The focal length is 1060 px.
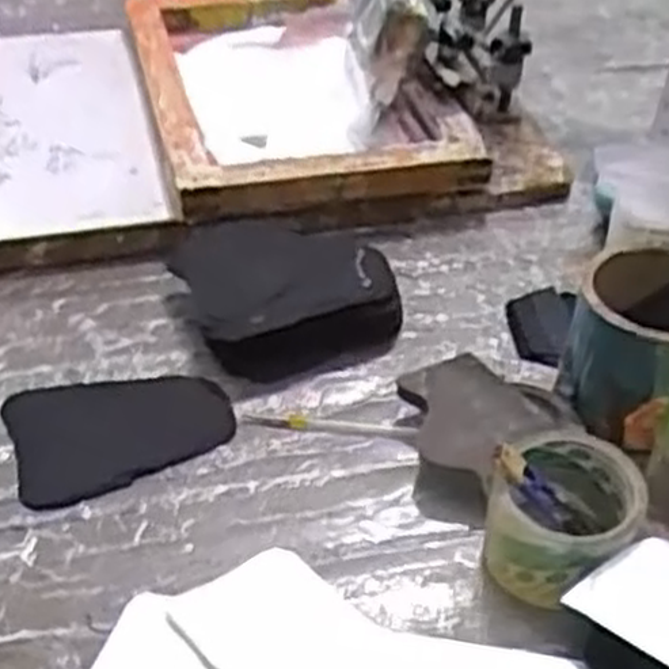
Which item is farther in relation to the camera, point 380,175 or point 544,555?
point 380,175

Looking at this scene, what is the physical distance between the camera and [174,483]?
0.694 m

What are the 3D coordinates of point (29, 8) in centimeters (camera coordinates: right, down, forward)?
(-32.5, -34.6, 117.7)

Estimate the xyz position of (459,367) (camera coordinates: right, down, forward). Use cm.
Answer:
(8.8, 2.3, 74.5)

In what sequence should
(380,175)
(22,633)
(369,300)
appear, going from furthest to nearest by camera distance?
1. (380,175)
2. (369,300)
3. (22,633)

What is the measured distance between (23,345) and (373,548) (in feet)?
1.035

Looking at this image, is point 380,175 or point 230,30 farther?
point 230,30

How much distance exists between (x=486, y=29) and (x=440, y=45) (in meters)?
0.109

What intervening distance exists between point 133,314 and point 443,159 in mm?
290

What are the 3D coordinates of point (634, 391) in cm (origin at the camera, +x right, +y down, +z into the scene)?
(20.3, 3.9, 70.8)

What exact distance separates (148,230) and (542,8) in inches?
24.97

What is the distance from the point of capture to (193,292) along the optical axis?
82.2 centimetres

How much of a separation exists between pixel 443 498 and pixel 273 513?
111 millimetres

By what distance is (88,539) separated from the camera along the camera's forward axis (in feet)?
2.164

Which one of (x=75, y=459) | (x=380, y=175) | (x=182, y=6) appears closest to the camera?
(x=75, y=459)

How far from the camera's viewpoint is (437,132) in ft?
3.034

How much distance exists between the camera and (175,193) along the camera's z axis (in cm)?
86.1

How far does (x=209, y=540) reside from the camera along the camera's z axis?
0.664 m

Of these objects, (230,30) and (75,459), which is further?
(230,30)

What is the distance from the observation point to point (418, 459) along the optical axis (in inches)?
27.58

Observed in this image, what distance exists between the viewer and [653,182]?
2.406 ft

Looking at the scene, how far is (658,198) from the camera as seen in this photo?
730 millimetres

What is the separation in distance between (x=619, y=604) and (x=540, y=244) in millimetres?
394
